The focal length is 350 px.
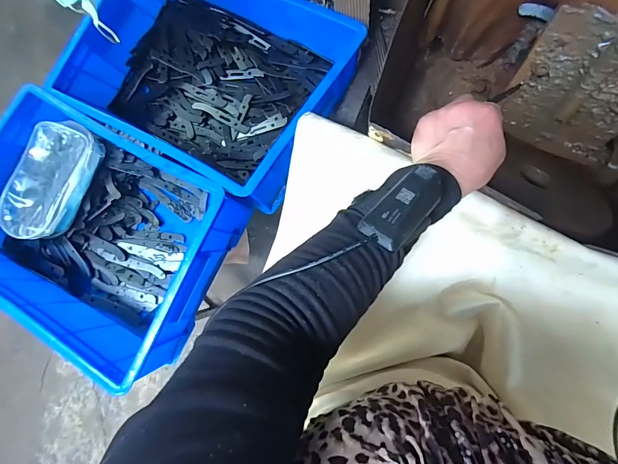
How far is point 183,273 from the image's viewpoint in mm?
482

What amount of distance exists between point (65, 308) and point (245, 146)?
15.24 inches

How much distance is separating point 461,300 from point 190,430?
0.360 m

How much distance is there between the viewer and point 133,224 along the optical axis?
0.642 metres

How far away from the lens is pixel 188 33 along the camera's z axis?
62.4 centimetres

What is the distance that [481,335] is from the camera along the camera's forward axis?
434 mm

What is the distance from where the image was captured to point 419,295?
0.425 m

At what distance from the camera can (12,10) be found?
150.0 cm

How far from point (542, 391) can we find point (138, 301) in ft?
1.922

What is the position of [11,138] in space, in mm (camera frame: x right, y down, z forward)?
(-488, -156, 582)

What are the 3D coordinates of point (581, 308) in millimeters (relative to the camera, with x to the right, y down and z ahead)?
(304, 84, 395)

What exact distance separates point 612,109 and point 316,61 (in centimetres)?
42.9

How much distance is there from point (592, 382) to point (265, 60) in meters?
0.635

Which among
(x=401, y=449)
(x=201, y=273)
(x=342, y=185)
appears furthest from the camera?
(x=201, y=273)

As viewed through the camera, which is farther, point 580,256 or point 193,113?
point 193,113

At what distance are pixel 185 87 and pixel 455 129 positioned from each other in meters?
0.508

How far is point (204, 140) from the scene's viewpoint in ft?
2.057

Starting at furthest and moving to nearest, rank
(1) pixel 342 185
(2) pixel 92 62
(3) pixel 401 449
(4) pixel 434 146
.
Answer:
1. (2) pixel 92 62
2. (1) pixel 342 185
3. (4) pixel 434 146
4. (3) pixel 401 449

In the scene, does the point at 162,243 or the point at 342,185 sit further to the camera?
the point at 162,243

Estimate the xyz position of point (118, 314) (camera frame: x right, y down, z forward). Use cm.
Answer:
(-32.1, 13.6, 61.6)

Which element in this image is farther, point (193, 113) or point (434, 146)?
point (193, 113)

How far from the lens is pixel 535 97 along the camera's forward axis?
451 mm

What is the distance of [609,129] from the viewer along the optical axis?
441mm
